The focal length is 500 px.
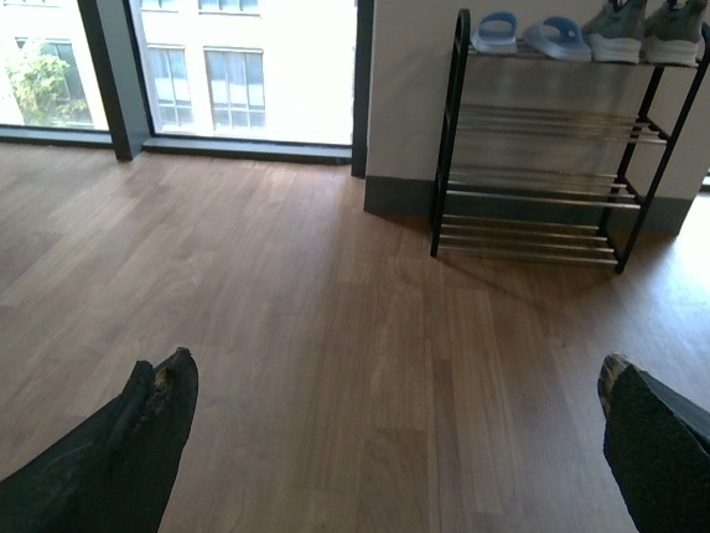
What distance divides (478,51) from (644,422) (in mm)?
1165

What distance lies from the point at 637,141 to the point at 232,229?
1.11m

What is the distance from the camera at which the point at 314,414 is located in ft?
2.79

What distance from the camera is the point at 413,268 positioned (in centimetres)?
122.0

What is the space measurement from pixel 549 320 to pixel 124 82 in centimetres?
154.3

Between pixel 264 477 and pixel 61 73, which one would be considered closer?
pixel 264 477

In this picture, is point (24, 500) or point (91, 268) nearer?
point (24, 500)

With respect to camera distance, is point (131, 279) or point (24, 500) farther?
point (131, 279)

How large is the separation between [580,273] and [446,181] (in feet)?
1.33

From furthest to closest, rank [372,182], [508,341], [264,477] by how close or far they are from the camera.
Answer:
[372,182]
[508,341]
[264,477]

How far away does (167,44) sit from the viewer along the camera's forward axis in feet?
5.76

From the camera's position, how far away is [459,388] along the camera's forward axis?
90.6cm

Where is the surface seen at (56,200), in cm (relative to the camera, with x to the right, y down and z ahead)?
(-90.5, -20.1, 147.6)

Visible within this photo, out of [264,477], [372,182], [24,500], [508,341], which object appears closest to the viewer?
[24,500]

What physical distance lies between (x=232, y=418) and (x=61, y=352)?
0.39 metres

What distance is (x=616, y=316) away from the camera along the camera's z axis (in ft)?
3.56

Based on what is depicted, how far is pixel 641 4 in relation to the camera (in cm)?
97.6

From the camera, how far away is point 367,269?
1214 mm

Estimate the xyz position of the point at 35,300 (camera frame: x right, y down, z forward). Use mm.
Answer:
(-707, 75, 1077)

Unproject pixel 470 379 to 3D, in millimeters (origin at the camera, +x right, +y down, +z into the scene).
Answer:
(214, 211, 923)

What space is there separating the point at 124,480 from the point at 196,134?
2030 millimetres

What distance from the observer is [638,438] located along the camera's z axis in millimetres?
86

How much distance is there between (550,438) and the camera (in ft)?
2.70
